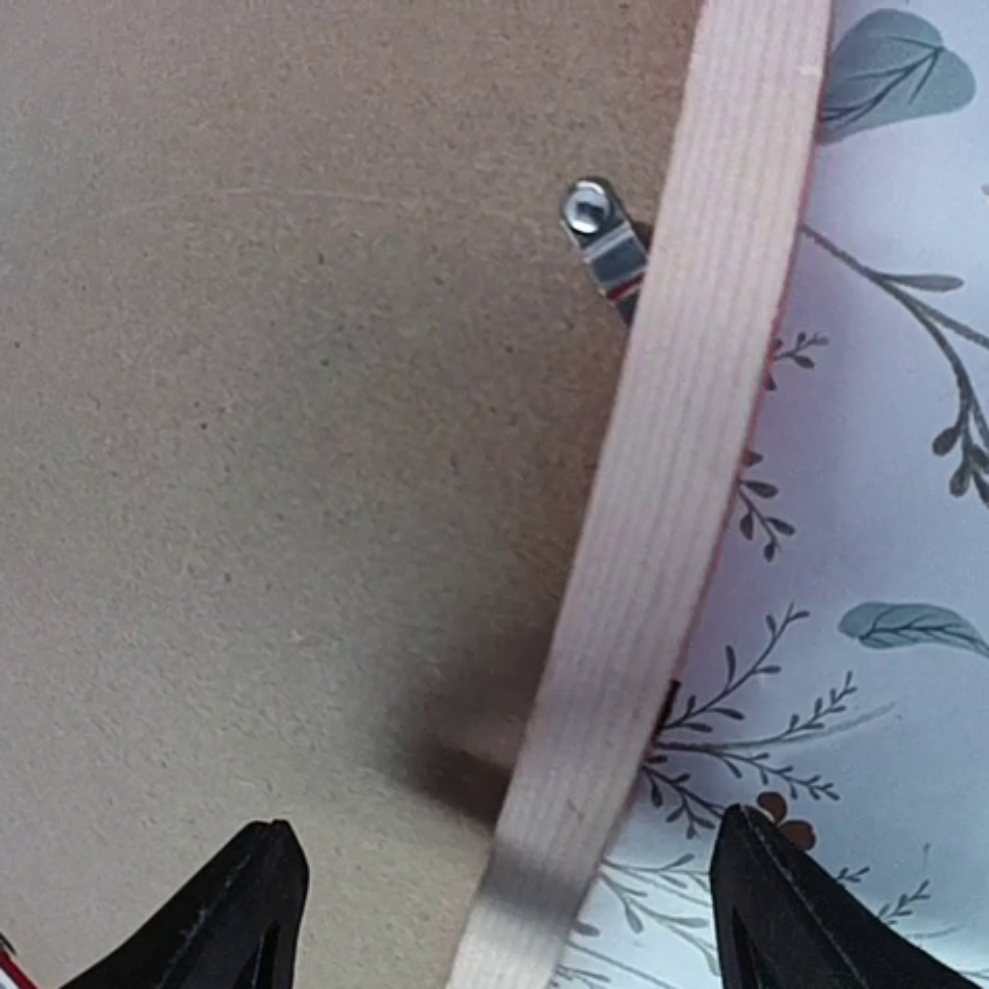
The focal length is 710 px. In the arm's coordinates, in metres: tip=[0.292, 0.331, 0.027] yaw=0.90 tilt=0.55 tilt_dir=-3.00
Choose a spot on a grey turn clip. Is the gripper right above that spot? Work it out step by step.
Grey turn clip: pixel (595, 217)
Going straight down, the gripper lands at: (517, 841)
Error right in the image ≈ 0.011 m
Error up in the image ≈ 0.091 m
Image right, in the arm's axes = (cos(yaw), sin(yaw)) = (cos(0.90), sin(0.90)) = (0.622, 0.783)
Image up, in the arm's axes = (-sin(yaw), cos(yaw)) = (-0.783, 0.622)
Move = error right * image right + error up * image up = 0.011 * (0.622, 0.783) + 0.091 * (-0.783, 0.622) = (-0.064, 0.065) m
New position = tip + move = (0.292, 0.331) + (-0.064, 0.065) = (0.228, 0.396) m
Length of the move = sqrt((-0.064)^2 + 0.065^2) = 0.091 m
Lined up (within 0.02 m)? 0.091 >= 0.02, so no
